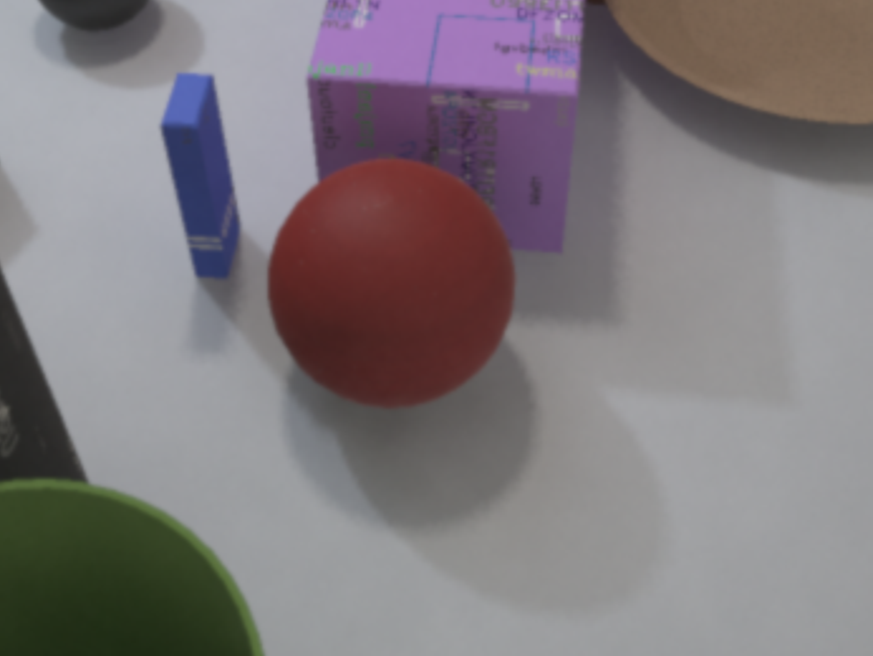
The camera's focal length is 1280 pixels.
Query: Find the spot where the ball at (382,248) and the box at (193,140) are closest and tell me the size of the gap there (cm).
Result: 2.4
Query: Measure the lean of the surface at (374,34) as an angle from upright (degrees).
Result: 90
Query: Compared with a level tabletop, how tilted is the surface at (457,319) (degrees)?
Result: 64
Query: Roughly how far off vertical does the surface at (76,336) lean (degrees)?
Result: 90
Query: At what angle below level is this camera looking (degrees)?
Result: 53
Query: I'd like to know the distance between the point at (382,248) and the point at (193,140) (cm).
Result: 6.2
